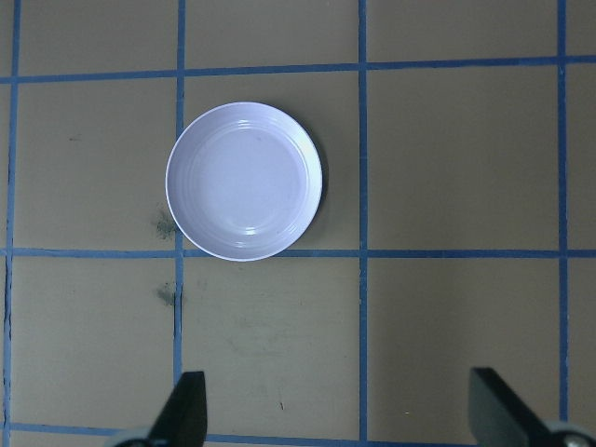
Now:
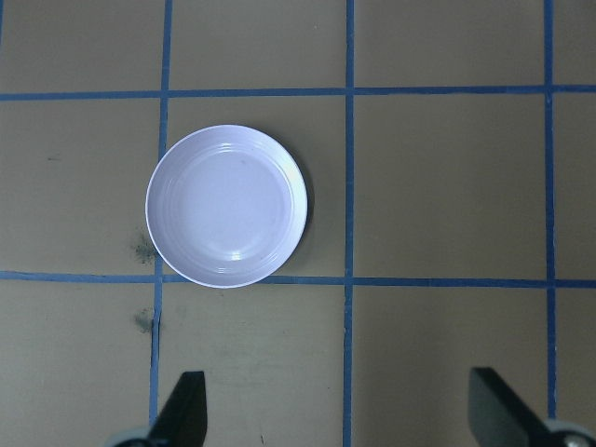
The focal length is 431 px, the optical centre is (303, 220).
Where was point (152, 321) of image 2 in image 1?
[174, 294]
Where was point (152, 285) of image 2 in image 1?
[173, 260]
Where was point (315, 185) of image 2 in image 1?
[329, 161]
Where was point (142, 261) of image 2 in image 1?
[163, 237]
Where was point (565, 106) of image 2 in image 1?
[578, 77]
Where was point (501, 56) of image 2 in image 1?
[514, 28]
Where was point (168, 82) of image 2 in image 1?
[183, 61]
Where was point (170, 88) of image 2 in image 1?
[186, 66]
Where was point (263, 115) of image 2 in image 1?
[277, 92]
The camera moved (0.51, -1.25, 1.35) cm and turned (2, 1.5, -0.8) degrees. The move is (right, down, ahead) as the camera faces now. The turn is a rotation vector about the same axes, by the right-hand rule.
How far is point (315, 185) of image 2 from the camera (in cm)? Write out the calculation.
Same point in image 1: (329, 161)
Lens distortion: small
With the camera's turn undone = (329, 161) rotated by (-2, -1.5, 0.8) degrees = (318, 177)
Disparity in y = 177 - 185 = -8 px, too small to triangulate
Estimated depth ≈ 52.8 cm
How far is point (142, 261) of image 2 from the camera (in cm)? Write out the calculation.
Same point in image 1: (163, 237)
Lens distortion: small
With the camera's turn undone = (163, 237) rotated by (-2, -1.5, 0.8) degrees = (150, 250)
Disparity in y = 250 - 261 = -11 px
Pixels from centre = 250 - 220 = 30 px
Depth = (focal length * move down - pixels from centre * move ahead) / disparity = (431 * (-1.25) - 30 * 1.35) / (-11) = (-538.75 - 40.5) / (-11) = -579.25 / (-11) = 52.7 cm
